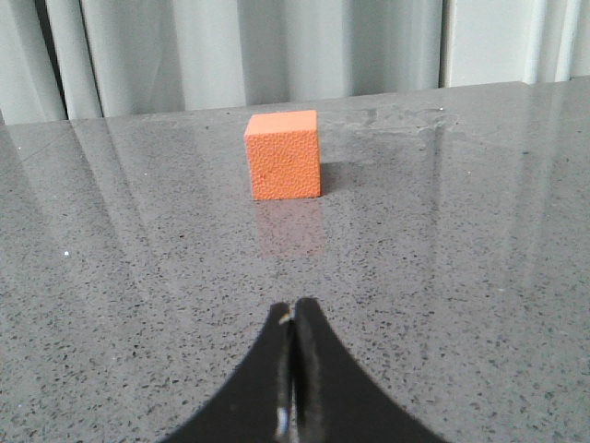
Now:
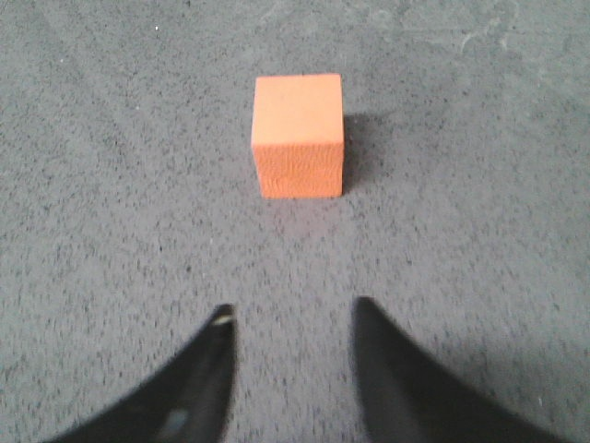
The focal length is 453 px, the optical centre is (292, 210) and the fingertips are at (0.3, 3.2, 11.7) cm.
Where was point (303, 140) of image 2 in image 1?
[285, 130]
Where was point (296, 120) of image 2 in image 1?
[280, 124]
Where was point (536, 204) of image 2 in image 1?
[487, 191]
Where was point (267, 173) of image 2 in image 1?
[257, 167]
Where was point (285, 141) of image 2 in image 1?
[271, 131]
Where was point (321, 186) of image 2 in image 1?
[302, 184]
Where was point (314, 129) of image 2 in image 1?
[294, 126]
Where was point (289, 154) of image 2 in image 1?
[275, 143]
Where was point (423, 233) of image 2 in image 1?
[391, 209]
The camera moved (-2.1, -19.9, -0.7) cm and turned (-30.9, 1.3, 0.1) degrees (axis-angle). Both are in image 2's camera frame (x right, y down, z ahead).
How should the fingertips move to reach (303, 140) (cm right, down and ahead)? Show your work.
In image 1: (285, 130)
Lens distortion: small
With the camera's turn undone = (285, 130) rotated by (30.9, -1.3, -0.1) degrees = (270, -183)
Parallax in y = -183 - 140 = -323 px
Pixels from centre = -183 - 210 = -393 px
Depth = (focal length · move down - pixels from centre · move ahead) / parallax = (453 · (-19.9) - (-393) · (-0.7)) / (-323) = (-9014.7 - 275.1) / (-323) = -9289.8 / (-323) = 28.8 cm
Right of the camera = (x - centre x) · depth / focal length = (303 - 292) · 28.8 / 453 = 0.7 cm
Down from the camera = (y - centre y) · depth / focal length = (140 - 210) · 28.8 / 453 = -4.5 cm
From the fingertips = (right, down, depth) - fingertips = (0.7, -4.5, 28.8) - (0.3, 3.2, 11.7) = (0.4, -7.7, 17.1) cm
Between the fingers? no
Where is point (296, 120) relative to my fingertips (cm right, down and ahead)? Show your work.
In image 1: (280, 124)
Lens distortion: small
With the camera's turn undone = (280, 124) rotated by (30.9, -1.3, -0.1) degrees = (264, -193)
Parallax in y = -193 - 120 = -313 px
Pixels from centre = -193 - 210 = -403 px
Depth = (focal length · move down - pixels from centre · move ahead) / parallax = (453 · (-19.9) - (-403) · (-0.7)) / (-313) = (-9014.7 - 282.1) / (-313) = -9296.8 / (-313) = 29.7 cm
Right of the camera = (x - centre x) · depth / focal length = (296 - 292) · 29.7 / 453 = 0.3 cm
Down from the camera = (y - centre y) · depth / focal length = (120 - 210) · 29.7 / 453 = -5.9 cm
From the fingertips = (right, down, depth) - fingertips = (0.3, -5.9, 29.7) - (0.3, 3.2, 11.7) = (0.0, -9.1, 18.0) cm
Between the fingers? no
